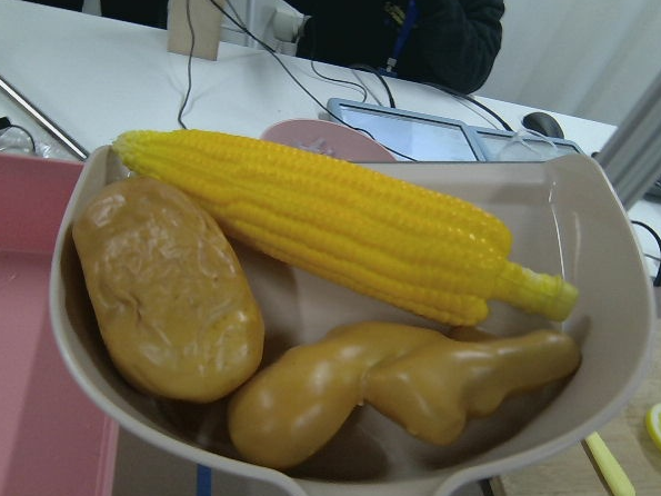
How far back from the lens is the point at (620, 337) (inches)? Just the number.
7.3
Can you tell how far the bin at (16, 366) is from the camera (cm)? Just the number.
38.0
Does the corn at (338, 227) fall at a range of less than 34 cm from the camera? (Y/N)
Y
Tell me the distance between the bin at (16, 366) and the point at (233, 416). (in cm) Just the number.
30.3
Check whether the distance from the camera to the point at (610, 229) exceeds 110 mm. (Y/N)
Y
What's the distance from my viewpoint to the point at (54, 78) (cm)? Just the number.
80.8
